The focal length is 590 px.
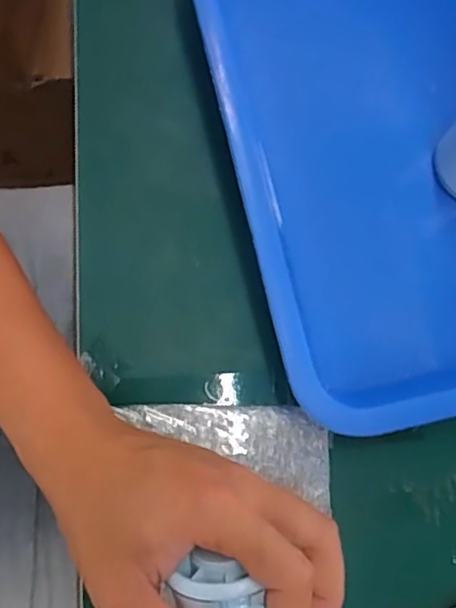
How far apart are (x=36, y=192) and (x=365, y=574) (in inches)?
16.83

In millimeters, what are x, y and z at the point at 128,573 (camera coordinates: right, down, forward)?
(-41, 112, 240)

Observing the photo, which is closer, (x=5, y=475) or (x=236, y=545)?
(x=236, y=545)

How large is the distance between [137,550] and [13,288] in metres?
0.147

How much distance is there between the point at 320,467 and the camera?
1.041 ft

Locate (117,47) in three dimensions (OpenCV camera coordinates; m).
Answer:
(-0.070, -0.161, 0.379)

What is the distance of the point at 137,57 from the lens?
37.6 cm

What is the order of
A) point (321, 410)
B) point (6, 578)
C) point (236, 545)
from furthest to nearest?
point (6, 578), point (321, 410), point (236, 545)

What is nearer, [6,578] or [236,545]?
[236,545]

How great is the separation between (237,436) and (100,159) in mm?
182

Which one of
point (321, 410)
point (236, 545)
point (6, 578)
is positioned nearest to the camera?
point (236, 545)

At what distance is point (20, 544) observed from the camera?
0.441 m

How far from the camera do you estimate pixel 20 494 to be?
45.6 centimetres

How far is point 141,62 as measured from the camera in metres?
0.375

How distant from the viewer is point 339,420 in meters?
0.296

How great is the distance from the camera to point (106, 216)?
34.6 centimetres

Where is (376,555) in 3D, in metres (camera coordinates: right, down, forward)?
(0.079, 0.134, 0.314)

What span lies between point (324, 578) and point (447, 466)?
0.364 ft

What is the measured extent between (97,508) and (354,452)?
0.145 metres

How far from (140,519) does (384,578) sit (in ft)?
0.485

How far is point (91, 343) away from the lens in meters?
0.325

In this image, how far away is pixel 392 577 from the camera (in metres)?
0.311
